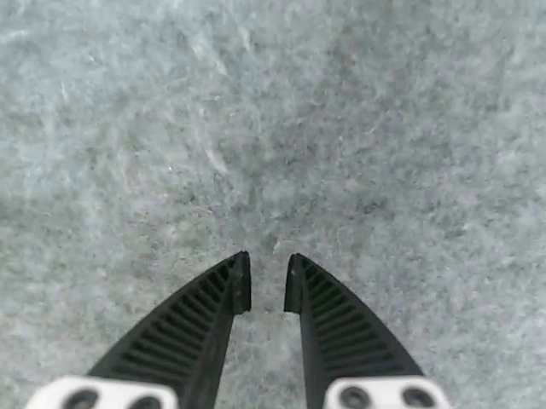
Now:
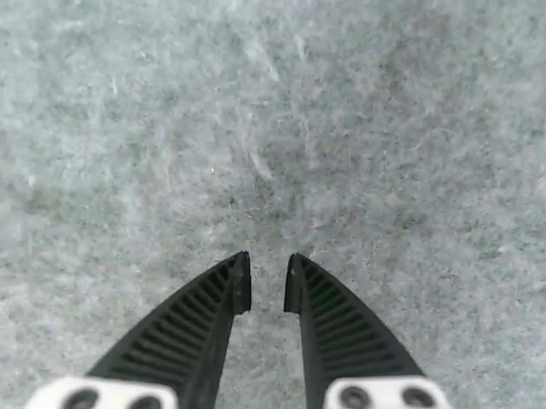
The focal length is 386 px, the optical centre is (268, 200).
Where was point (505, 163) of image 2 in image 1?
[462, 140]
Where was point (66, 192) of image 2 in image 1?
[28, 200]
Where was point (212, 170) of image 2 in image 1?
[169, 169]
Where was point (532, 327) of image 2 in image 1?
[505, 303]
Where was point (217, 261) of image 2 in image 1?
[184, 259]
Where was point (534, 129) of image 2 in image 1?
[488, 103]
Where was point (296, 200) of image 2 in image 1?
[255, 192]
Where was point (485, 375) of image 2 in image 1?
[461, 355]
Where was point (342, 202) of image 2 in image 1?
[300, 190]
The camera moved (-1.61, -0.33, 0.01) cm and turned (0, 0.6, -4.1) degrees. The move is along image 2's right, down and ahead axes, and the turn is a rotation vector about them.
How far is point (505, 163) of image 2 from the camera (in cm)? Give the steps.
In image 1: (462, 140)
Lens distortion: small
Corrected for the turn = (462, 140) rotated by (0, -0.6, 4.1) degrees = (461, 154)
Shift in x = 461 - 505 = -44 px
Pixels from centre = 461 - 268 = 193 px
Depth = (focal length * move right - pixels from centre * move ahead) / shift = (386 * (-1.61) - 193 * 0.01) / (-44) = (-621.46 - 1.93) / (-44) = -623.39 / (-44) = 14.2 cm
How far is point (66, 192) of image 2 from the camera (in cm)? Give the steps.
In image 1: (28, 200)
Lens distortion: small
Corrected for the turn = (28, 200) rotated by (0, -0.6, 4.1) degrees = (23, 183)
Shift in x = 23 - 66 = -43 px
Pixels from centre = 23 - 268 = -245 px
Depth = (focal length * move right - pixels from centre * move ahead) / shift = (386 * (-1.61) - (-245) * 0.01) / (-43) = (-621.46 - (-2.45)) / (-43) = -619.01 / (-43) = 14.4 cm
